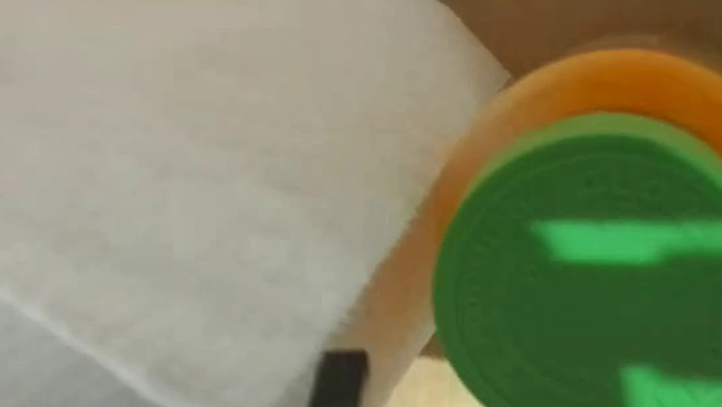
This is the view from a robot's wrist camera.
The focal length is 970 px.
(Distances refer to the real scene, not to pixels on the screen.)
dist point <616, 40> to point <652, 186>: 0.201 m
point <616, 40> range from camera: 0.362 m
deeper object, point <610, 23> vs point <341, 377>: point <610, 23>
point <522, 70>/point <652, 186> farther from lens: point <522, 70>
